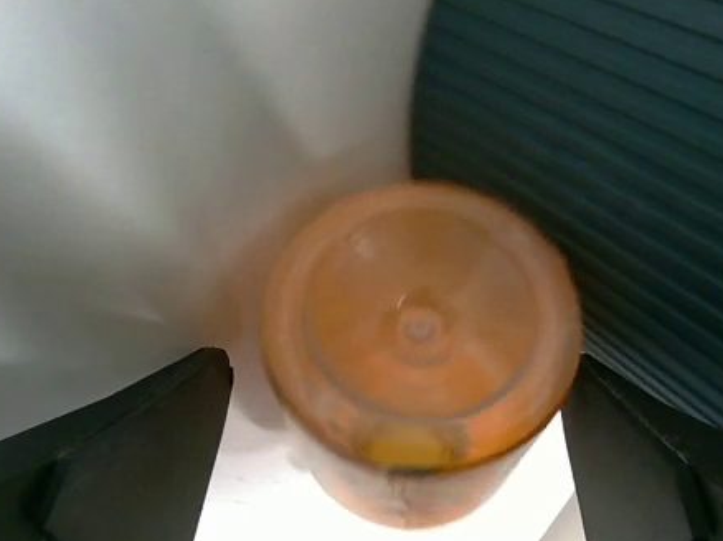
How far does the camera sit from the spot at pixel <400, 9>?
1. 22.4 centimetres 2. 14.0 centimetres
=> 2. 14.0 centimetres
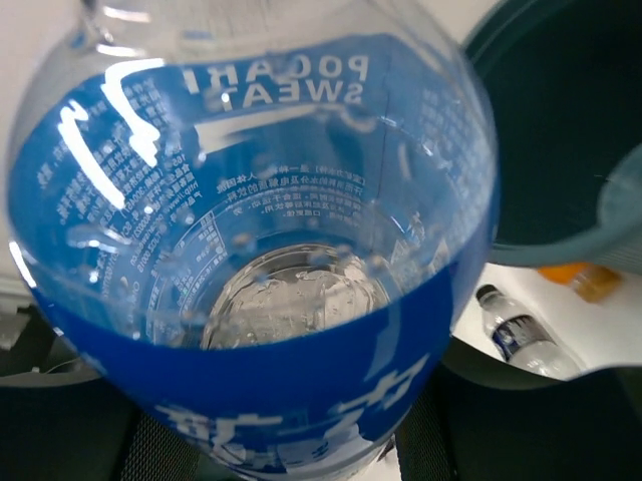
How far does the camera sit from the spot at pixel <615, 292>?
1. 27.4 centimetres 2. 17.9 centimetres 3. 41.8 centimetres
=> 3. 41.8 centimetres
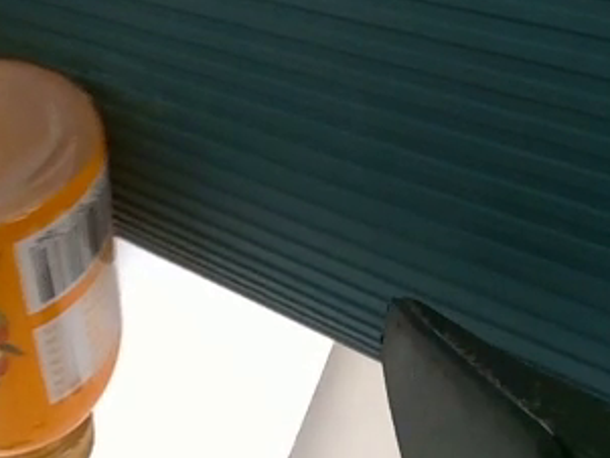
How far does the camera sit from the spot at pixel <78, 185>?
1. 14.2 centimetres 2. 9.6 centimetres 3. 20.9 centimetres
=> 1. 14.2 centimetres
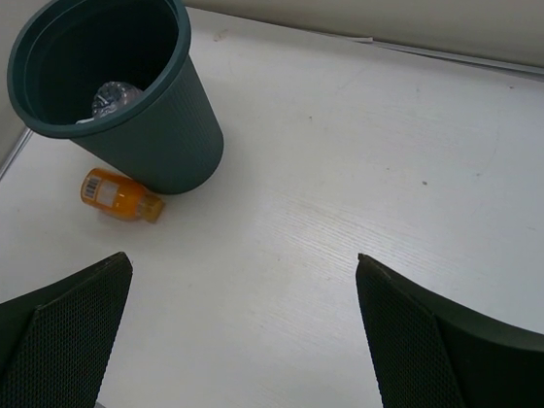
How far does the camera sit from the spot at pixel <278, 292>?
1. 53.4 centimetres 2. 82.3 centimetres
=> 1. 53.4 centimetres
